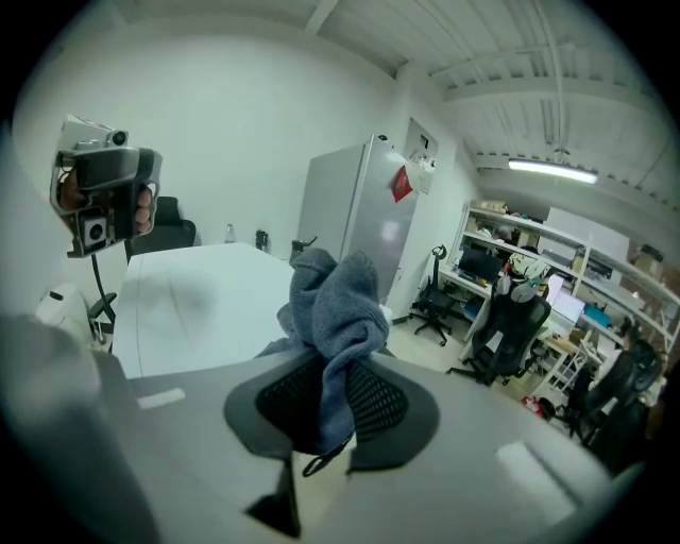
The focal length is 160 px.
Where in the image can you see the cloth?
(335, 307)

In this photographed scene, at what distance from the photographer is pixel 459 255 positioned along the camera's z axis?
2.283 m

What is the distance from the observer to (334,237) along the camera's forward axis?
0.790 m

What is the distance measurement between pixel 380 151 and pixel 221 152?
977mm

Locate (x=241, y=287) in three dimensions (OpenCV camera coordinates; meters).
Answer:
(-0.152, 0.028, 0.228)

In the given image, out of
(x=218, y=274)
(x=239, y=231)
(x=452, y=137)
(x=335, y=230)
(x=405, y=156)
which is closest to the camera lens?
(x=218, y=274)

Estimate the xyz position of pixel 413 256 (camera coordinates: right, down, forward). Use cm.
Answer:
(79.4, -13.8, 161.6)

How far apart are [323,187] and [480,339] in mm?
1680

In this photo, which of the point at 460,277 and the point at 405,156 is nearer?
the point at 405,156

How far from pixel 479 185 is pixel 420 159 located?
2455 millimetres

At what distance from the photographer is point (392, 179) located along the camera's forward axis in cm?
70.6

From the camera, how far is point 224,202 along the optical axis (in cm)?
88.6

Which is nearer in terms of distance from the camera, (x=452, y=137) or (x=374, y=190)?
(x=374, y=190)

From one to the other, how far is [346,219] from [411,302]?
5.554 ft

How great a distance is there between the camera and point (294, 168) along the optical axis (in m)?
1.010

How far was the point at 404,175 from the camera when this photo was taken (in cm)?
72.3

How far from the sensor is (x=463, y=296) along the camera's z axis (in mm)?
2434

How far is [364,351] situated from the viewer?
0.090 m
